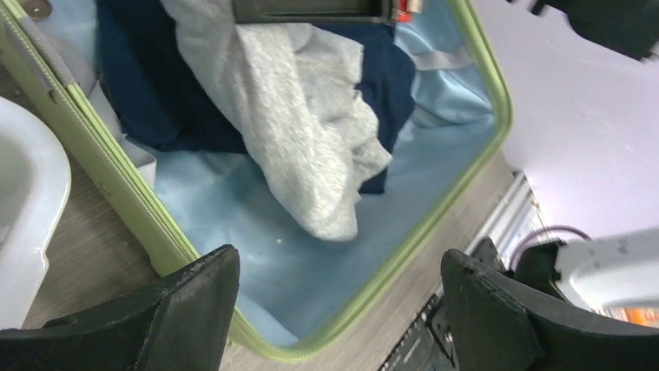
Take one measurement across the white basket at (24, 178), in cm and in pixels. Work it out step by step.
Actual span ≈ 9.3 cm
Edges: (24, 109), (24, 320)
Span in pixels = 320 - 109 = 211 px
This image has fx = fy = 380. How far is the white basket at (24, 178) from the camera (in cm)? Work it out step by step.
Distance from the camera = focal length · actual span / span in pixels = 380 · 9.3 / 211 = 16.7 cm
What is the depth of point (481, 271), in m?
0.112
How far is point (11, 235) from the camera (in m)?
0.160
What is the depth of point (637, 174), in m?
0.609
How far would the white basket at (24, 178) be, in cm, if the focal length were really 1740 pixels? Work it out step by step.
Distance from the camera = focal length · actual span / span in pixels = 1740 · 9.3 / 211 = 76.7 cm
